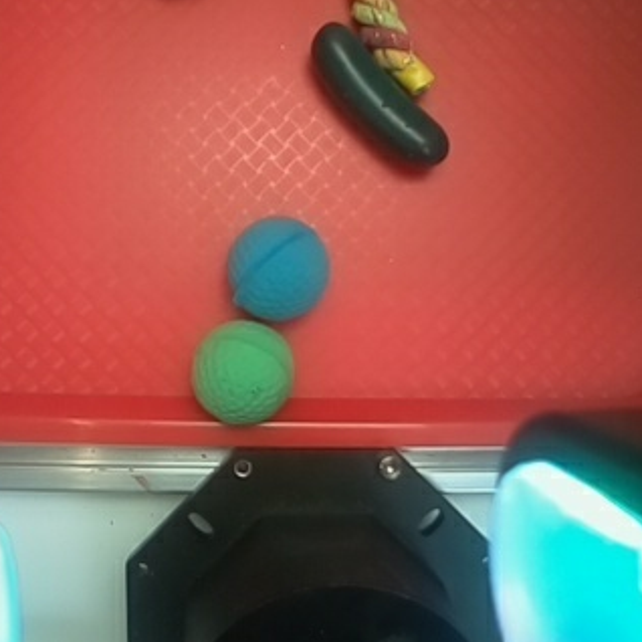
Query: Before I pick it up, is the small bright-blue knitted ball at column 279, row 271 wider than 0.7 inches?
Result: yes
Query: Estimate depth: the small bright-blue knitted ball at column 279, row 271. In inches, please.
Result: 10 inches from the camera.
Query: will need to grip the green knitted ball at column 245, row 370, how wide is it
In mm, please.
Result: My estimate is 38 millimeters.
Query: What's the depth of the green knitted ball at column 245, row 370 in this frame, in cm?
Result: Roughly 25 centimeters.
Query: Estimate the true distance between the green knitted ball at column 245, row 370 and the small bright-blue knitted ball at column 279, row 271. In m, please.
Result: roughly 0.04 meters
